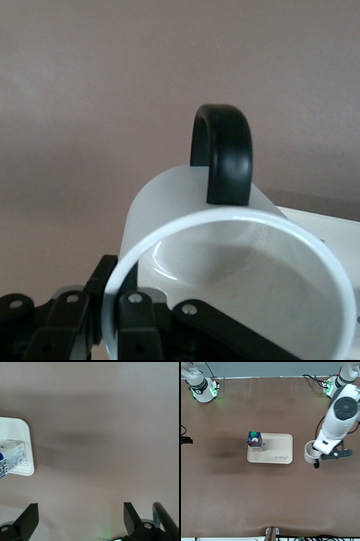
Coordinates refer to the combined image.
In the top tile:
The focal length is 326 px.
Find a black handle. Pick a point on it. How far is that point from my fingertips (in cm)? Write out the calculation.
Where the fingertips would meet: pixel (116, 284), depth ~ 16.4 cm
Black handle: pixel (223, 153), depth ~ 11.9 cm
Ahead = object depth - fingertip depth = 11.9 - 16.4 = -4.5 cm
Right of the fingertips ~ 4.2 cm
Down from the fingertips ~ -6.5 cm
Distance = sqrt(ahead**2 + right**2 + down**2) = sqrt((-4.5)**2 + 4.2**2 + (-6.5)**2) = 9.0 cm
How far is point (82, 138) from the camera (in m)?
0.461
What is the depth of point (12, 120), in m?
0.469
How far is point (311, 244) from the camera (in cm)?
11.7
